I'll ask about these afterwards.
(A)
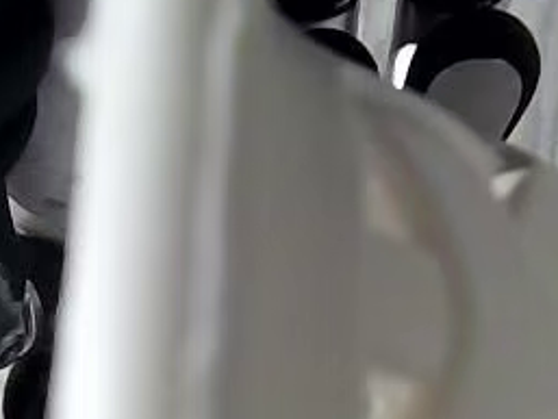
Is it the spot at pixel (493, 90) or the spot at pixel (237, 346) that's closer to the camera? spot at pixel (237, 346)
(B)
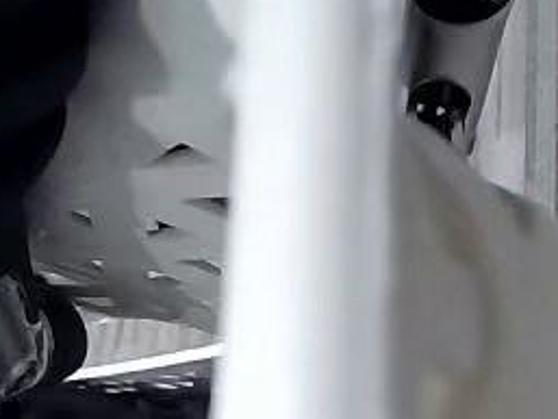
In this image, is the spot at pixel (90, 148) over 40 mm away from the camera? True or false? true
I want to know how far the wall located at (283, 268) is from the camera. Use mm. 44
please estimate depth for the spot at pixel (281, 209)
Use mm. 45
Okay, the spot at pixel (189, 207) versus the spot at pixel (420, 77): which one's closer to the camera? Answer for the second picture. spot at pixel (189, 207)
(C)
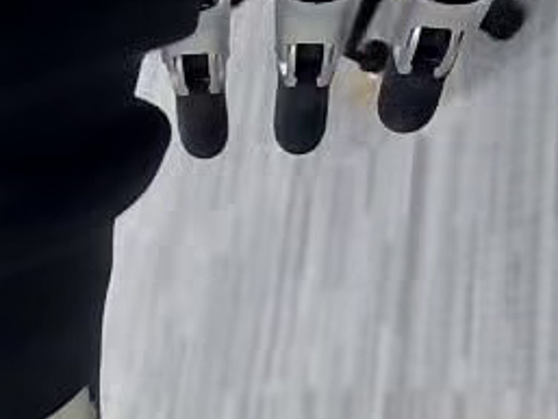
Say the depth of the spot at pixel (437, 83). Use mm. 169
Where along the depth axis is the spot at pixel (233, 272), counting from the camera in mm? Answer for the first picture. 67
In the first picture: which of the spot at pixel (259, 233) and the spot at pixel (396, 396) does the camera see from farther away spot at pixel (396, 396)
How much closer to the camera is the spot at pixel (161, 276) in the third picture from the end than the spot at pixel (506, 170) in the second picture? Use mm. 601
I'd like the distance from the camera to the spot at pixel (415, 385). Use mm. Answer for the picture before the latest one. 49
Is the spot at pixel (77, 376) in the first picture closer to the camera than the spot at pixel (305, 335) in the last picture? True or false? true
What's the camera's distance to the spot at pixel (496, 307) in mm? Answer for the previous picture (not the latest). 58
